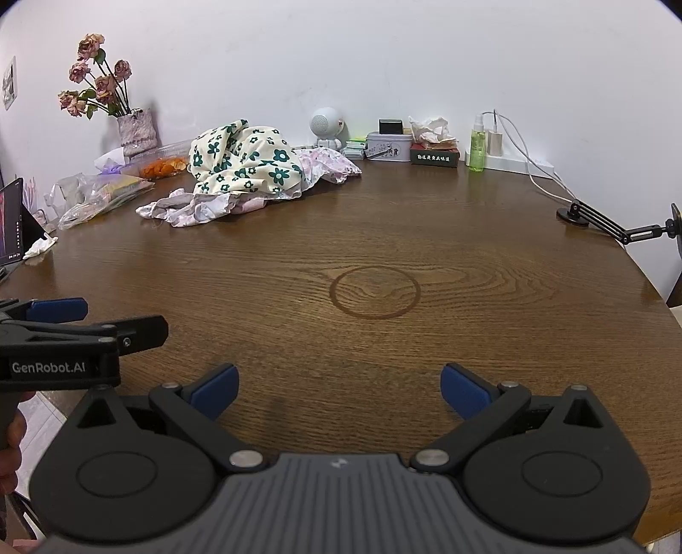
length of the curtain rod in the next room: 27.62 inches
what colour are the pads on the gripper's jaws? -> the pads are dark blue.
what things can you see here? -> i can see a vase of flowers, some patterned fabric, plastic bags, a small bottle, a box of tissues, a power strip, a black jointed arm and parts of two grippers.
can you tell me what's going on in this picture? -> a gripper is held over a mostly clear wooden table, with a pile of cloth and various bits and pieces along the back by a plain wall, and part of another gripper at the left.
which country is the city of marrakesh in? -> morocco
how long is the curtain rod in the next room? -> the curtain rod is 27.62 inches long.
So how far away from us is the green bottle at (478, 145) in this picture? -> about 58.5 cm
